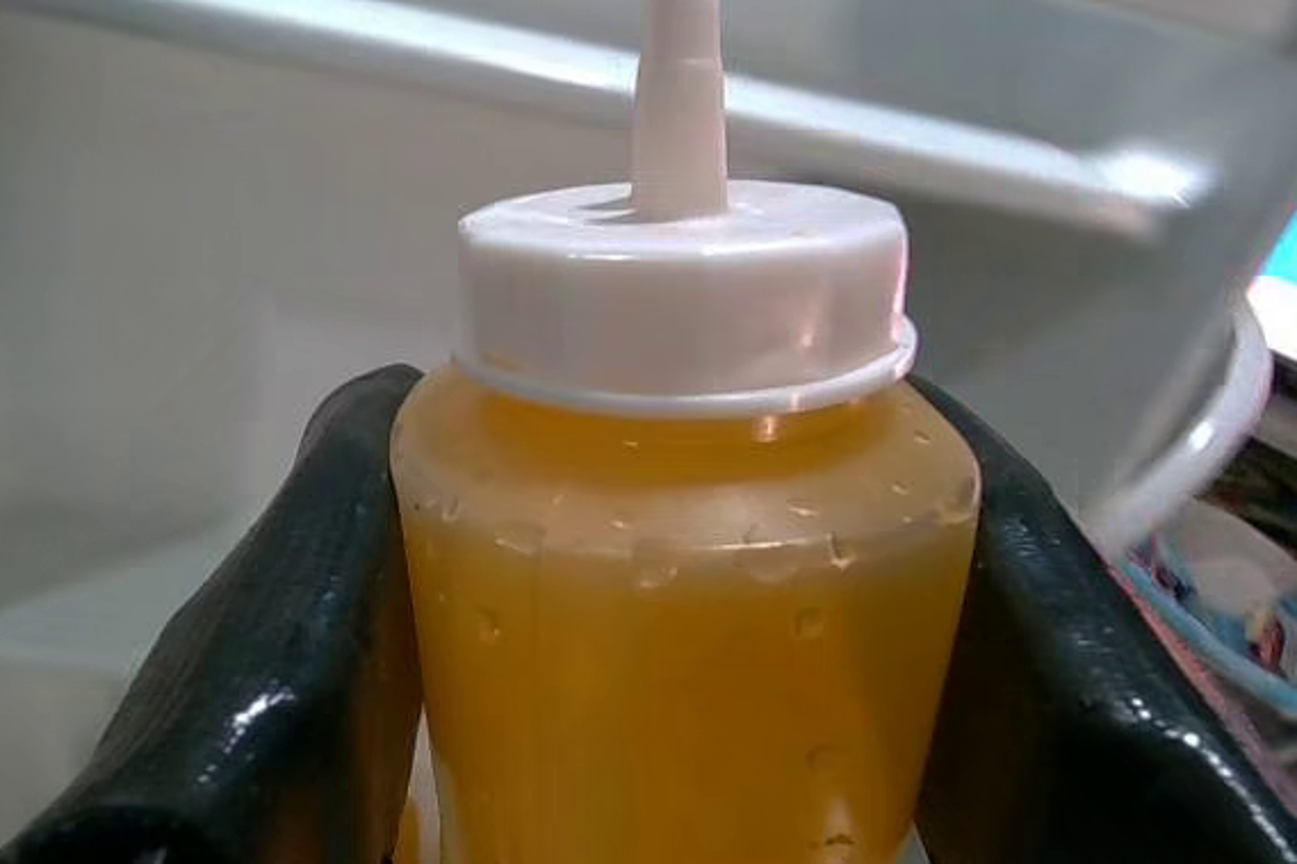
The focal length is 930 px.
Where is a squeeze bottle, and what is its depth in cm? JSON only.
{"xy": [691, 511], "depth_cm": 5.8}
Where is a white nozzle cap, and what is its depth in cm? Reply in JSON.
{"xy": [682, 292], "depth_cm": 5.7}
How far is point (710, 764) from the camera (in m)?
0.063
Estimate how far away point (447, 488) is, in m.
0.064
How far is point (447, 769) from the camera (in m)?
0.071
